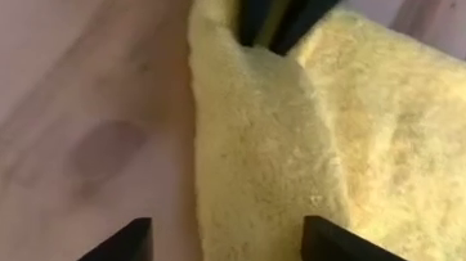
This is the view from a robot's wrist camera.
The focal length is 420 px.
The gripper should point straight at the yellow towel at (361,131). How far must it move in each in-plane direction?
right by 5 cm, up by 1 cm
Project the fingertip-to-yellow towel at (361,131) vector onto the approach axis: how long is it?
6 cm
